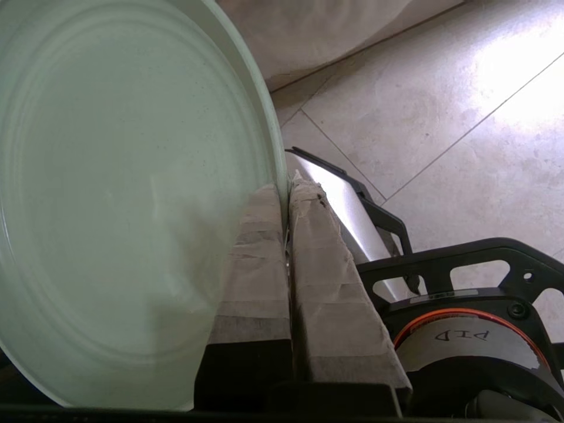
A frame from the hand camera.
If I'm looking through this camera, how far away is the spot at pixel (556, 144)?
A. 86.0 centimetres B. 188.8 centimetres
A
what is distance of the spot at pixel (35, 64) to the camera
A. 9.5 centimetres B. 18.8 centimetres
B
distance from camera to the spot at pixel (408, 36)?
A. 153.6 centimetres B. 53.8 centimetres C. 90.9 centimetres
C
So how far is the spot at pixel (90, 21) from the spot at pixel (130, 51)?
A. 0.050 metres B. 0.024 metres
B
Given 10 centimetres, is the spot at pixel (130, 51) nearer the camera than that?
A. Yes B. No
B
